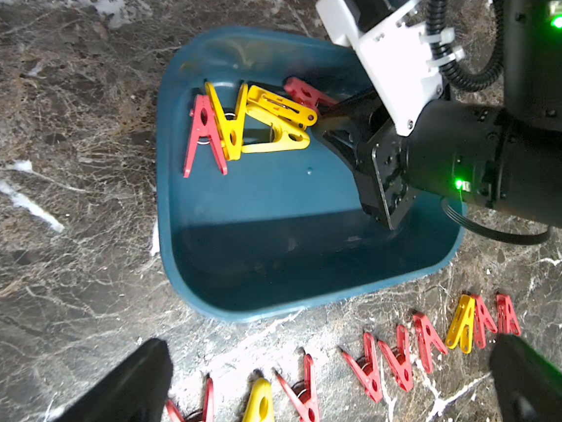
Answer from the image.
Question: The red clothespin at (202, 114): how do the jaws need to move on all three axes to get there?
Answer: Left 9.0 centimetres, up 0.8 centimetres and forward 16.7 centimetres.

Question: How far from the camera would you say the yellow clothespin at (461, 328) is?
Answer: 36.2 centimetres.

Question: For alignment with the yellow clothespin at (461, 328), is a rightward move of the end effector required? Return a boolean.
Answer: True

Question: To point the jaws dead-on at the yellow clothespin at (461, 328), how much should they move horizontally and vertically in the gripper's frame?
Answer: Right 14.7 centimetres and down 22.7 centimetres.

